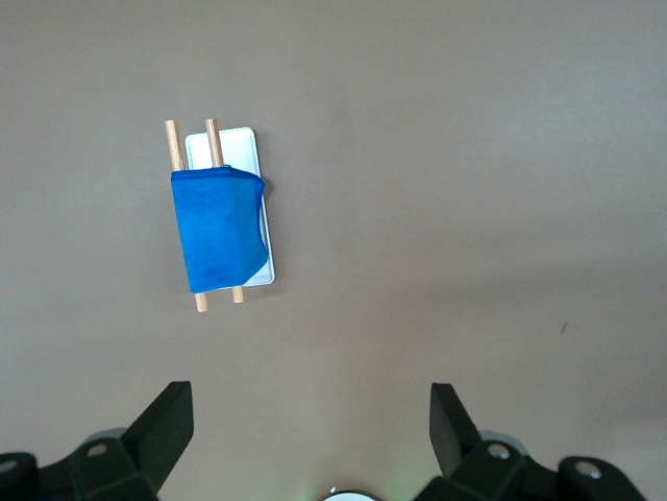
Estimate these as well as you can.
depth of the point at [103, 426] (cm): 69.3
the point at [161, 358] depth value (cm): 67.2
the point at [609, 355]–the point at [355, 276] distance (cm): 42.4
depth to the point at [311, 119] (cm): 61.0
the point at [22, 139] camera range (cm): 63.1
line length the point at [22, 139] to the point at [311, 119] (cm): 45.8
